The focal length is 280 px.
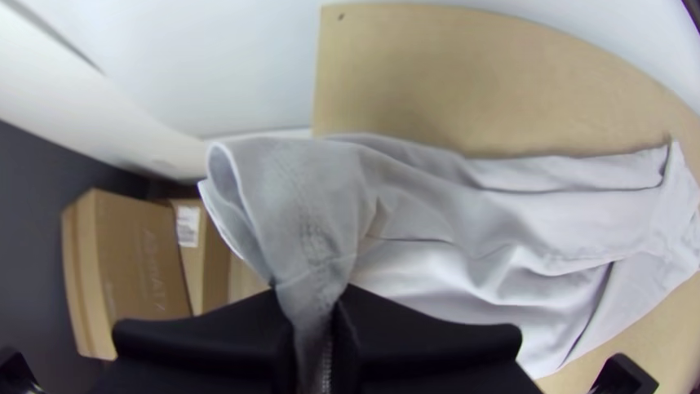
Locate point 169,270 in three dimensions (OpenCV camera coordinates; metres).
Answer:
(-0.629, 0.257, 0.821)

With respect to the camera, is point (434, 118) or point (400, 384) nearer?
point (400, 384)

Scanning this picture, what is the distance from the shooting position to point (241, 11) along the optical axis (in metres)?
0.28

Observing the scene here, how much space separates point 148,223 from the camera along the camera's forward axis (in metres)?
0.78

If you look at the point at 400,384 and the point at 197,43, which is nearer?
the point at 400,384

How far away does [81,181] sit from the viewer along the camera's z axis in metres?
0.70

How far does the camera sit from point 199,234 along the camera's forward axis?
93.4 cm

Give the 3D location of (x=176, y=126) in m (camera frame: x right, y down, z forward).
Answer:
(-0.420, -0.182, 0.584)

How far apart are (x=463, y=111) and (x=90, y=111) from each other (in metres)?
0.76

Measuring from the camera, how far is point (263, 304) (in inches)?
2.77

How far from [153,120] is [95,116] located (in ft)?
0.58

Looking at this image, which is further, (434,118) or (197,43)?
(197,43)

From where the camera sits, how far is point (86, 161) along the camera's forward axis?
0.73 metres

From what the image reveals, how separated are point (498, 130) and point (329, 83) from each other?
165 mm

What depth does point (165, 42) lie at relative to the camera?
11.98 inches

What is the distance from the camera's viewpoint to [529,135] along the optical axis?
226 millimetres

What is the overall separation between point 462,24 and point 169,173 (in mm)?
1158

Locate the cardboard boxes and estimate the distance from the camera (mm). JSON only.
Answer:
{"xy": [139, 263], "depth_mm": 688}
